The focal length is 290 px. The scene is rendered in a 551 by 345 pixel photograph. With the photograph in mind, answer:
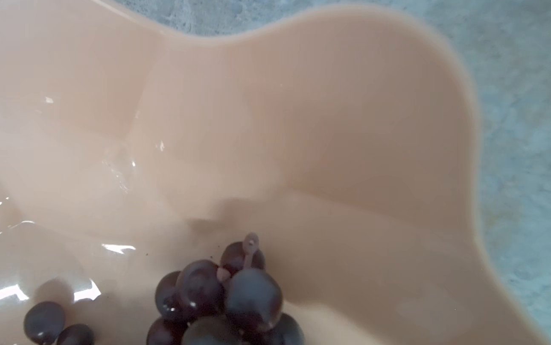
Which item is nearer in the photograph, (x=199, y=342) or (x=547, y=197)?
(x=199, y=342)

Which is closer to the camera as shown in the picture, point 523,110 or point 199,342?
point 199,342

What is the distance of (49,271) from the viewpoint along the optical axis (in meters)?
0.119

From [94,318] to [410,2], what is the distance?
0.604 feet

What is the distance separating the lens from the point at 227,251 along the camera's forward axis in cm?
10.2

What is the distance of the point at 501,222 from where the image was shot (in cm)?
12.2

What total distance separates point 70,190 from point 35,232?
32 mm

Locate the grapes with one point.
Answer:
(205,296)

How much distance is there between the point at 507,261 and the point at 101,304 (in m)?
0.170

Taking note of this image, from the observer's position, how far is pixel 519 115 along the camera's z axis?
121 mm

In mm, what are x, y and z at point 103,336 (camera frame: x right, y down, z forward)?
(-84, 75, 122)

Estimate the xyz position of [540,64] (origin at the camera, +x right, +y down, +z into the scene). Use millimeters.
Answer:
(87, -33, 120)

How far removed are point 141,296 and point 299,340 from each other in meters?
0.075

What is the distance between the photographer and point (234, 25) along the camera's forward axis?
12.7cm

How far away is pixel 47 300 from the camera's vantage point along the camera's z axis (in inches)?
4.66

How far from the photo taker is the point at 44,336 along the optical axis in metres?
0.111

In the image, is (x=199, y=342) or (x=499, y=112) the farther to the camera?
(x=499, y=112)

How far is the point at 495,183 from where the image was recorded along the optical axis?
12.1 centimetres
